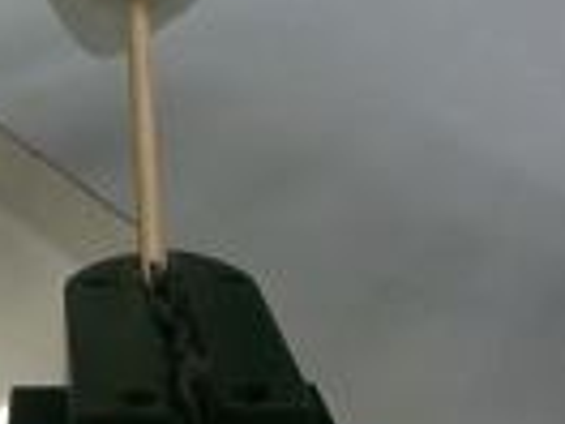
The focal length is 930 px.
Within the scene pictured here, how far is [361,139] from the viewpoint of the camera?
34.5cm

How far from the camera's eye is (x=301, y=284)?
0.276 metres

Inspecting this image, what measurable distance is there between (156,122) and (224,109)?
0.094ft

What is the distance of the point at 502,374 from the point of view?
273 millimetres

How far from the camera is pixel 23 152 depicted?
0.826ft

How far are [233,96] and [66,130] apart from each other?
0.069 m

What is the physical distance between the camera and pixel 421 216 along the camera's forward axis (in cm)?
31.9

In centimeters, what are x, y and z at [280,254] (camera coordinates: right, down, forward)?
(-0.2, 1.3, 28.3)

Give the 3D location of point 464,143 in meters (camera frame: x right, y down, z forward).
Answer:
(0.062, -0.024, 0.361)

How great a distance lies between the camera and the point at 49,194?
0.250m

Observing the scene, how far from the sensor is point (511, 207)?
33.9 centimetres

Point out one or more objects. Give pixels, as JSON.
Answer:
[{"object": "thin wooden stick", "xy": [143, 139]}]

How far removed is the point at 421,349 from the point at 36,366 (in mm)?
109

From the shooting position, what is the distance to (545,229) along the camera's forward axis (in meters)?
0.335

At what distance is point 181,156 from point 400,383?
0.102m
